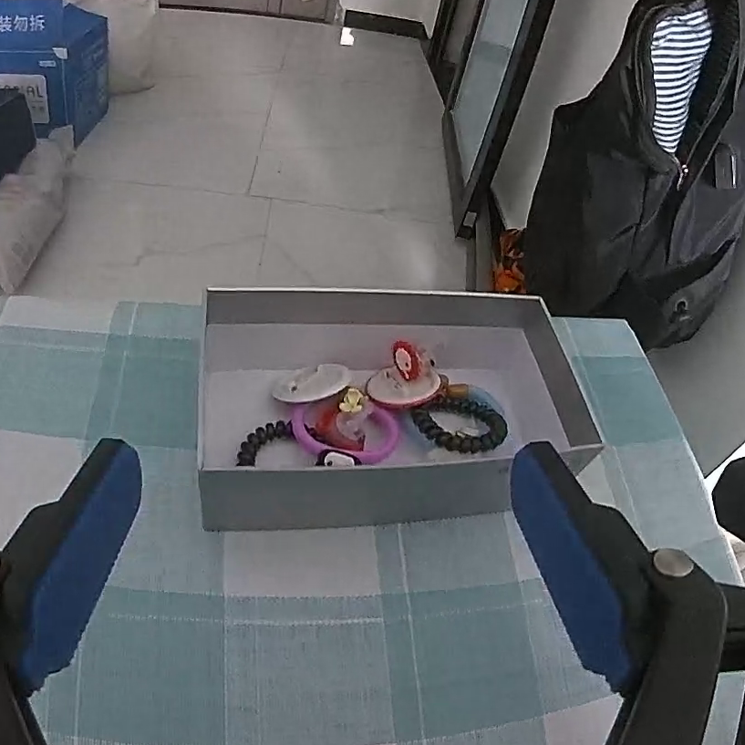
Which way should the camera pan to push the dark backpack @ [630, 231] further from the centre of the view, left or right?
left
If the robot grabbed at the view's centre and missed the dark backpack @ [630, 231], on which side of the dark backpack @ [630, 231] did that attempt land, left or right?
left
